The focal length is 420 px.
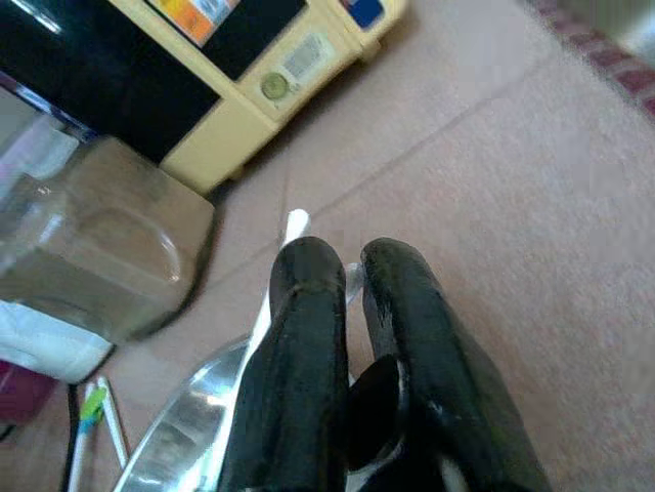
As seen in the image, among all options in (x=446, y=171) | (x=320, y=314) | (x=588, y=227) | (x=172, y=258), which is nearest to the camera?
(x=320, y=314)

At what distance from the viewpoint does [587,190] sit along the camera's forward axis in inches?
5.23

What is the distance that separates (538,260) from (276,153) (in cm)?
24.0

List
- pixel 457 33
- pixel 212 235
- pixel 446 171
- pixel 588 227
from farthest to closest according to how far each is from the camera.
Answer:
pixel 212 235, pixel 457 33, pixel 446 171, pixel 588 227

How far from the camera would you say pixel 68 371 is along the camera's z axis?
0.35 meters

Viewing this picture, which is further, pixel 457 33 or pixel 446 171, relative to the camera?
pixel 457 33

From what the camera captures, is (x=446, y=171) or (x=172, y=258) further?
(x=172, y=258)

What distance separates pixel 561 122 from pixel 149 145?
0.897 ft

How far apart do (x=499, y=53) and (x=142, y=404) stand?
0.30 m

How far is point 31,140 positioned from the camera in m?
0.25

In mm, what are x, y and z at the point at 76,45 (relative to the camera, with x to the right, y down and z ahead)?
(-162, -129, 257)

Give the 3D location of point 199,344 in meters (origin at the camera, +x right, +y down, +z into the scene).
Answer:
(-0.085, 0.063, 0.261)

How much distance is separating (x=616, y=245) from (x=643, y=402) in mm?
44

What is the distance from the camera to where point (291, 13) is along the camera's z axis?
0.25 m

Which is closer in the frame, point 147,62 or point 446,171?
point 446,171

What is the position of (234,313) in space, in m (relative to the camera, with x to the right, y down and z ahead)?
(-0.059, 0.041, 0.251)

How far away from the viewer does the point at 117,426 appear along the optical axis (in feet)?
0.90

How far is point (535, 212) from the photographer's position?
142 mm

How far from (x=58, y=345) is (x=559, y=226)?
1.226ft

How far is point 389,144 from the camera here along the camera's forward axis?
8.98 inches

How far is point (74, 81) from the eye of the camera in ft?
0.89

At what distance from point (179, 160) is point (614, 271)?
292mm

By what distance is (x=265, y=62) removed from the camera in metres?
0.27
